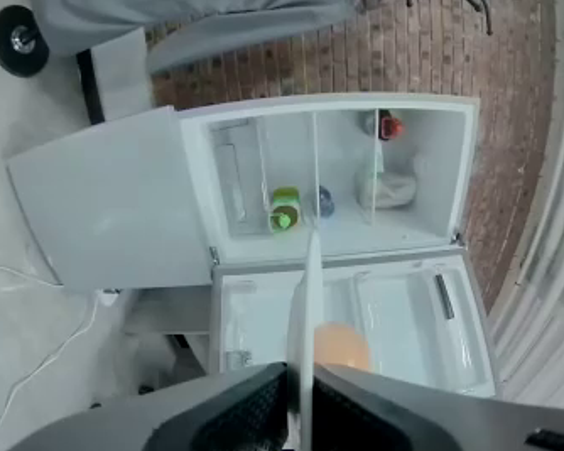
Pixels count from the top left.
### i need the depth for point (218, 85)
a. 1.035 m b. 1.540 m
a

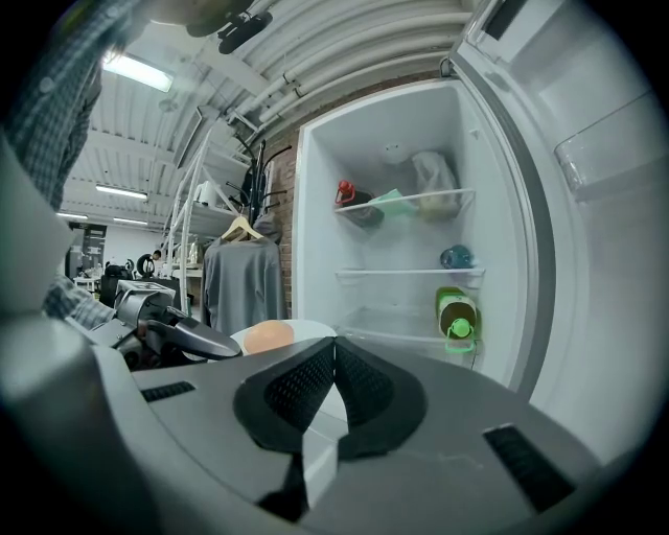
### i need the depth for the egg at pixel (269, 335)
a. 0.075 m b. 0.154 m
b

